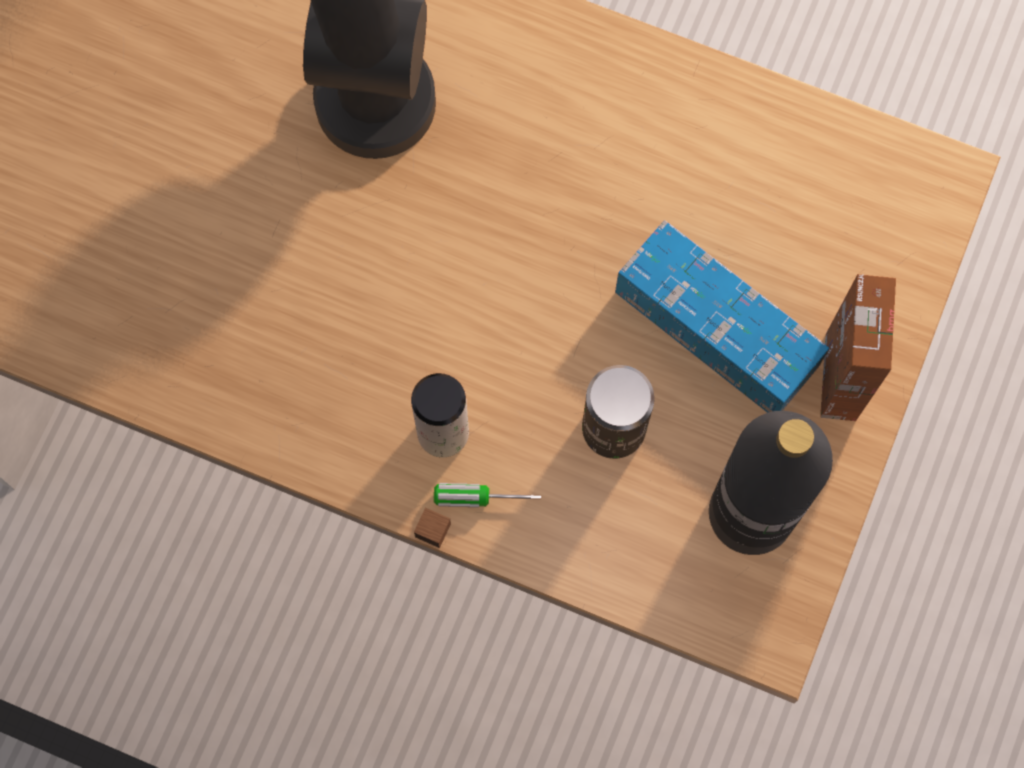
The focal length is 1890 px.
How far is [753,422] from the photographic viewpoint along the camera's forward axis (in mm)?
1701

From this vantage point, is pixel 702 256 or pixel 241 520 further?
pixel 241 520

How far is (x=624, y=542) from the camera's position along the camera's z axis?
1.912 m

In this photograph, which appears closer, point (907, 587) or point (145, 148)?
point (145, 148)

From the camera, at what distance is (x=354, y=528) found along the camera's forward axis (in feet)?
9.355

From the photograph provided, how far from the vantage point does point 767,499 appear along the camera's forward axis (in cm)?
168.3

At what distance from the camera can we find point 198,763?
9.040 feet

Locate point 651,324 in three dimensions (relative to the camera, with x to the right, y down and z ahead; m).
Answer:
(0.146, -0.062, 1.975)

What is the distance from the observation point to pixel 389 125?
6.559 feet

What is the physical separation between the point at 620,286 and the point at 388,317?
0.244 m

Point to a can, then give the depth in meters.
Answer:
(617, 411), 1.823 meters

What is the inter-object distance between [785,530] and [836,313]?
0.793 feet

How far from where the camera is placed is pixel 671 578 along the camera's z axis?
1902mm

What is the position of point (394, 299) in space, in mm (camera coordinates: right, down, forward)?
(-123, -88, 1983)

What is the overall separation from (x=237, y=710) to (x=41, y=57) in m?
1.106

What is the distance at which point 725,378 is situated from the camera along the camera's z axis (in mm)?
1954

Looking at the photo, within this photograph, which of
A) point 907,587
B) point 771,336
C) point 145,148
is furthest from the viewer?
point 907,587

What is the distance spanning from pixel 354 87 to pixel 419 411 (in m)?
0.339
